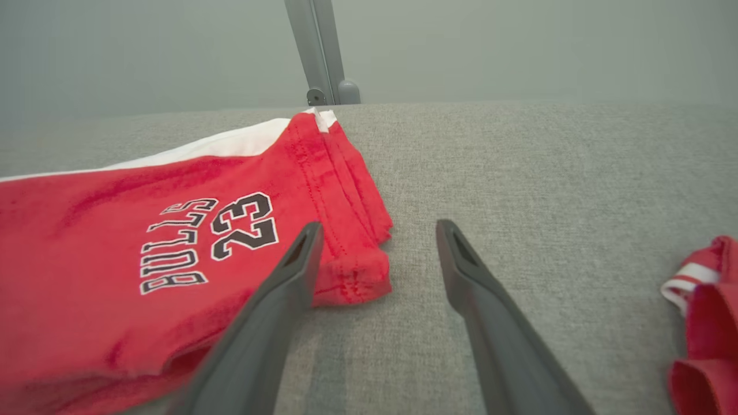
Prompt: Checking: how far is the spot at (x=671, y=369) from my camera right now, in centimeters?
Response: about 9.1 cm

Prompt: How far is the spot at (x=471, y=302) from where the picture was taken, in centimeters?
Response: about 7.7 cm

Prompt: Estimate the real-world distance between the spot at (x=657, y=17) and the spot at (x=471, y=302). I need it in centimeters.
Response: about 56.7 cm

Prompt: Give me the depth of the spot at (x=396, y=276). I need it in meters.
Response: about 0.129 m

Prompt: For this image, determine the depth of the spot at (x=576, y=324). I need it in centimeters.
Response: about 11.0 cm

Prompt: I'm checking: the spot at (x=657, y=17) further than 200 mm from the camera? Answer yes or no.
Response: yes

